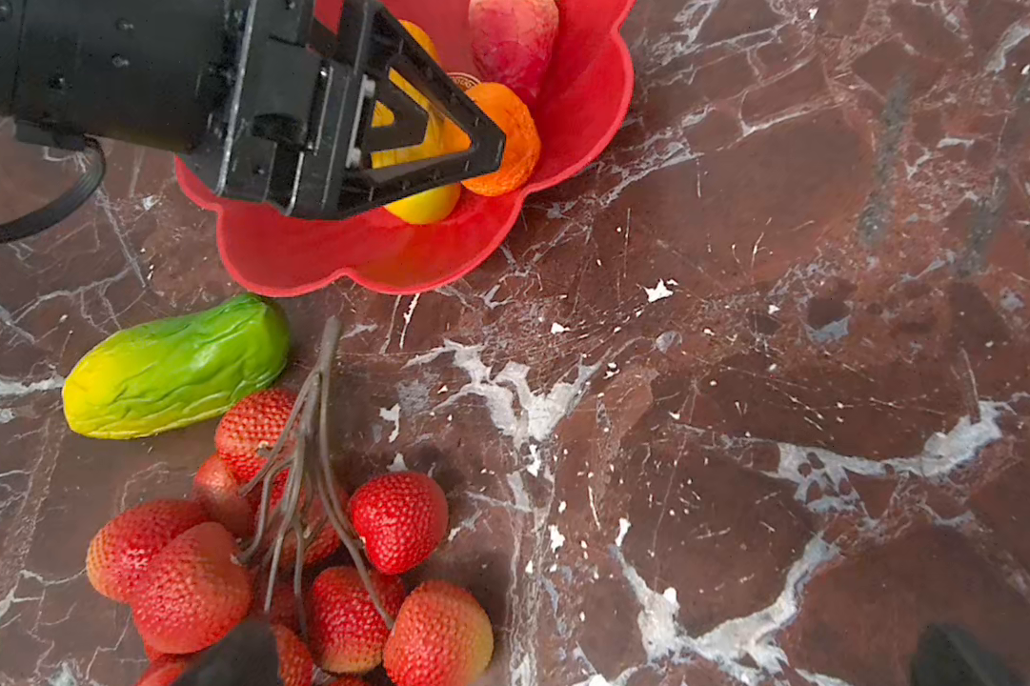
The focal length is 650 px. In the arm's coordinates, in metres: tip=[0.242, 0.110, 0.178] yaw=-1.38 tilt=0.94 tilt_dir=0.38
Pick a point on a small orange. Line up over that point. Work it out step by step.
Small orange: pixel (527, 143)
Spot straight below the gripper: (697, 628)
Error right in the image ≈ -0.061 m
Error up in the image ≈ 0.194 m
Image right, in the arm's axes = (cos(yaw), sin(yaw)) = (cos(-1.38), sin(-1.38)) = (0.190, -0.982)
Image up, in the arm's axes = (-sin(yaw), cos(yaw)) = (0.982, 0.190)
Move = error right × image right + error up × image up = -0.061 × (0.190, -0.982) + 0.194 × (0.982, 0.190) = (0.179, 0.097) m
Target = tip + move = (0.242, 0.110) + (0.179, 0.097) = (0.421, 0.207) m
Distance to move = √(0.179² + 0.097²) = 0.204 m
Lined up before the move (within 0.02 m)? 0.204 ≥ 0.02, so no
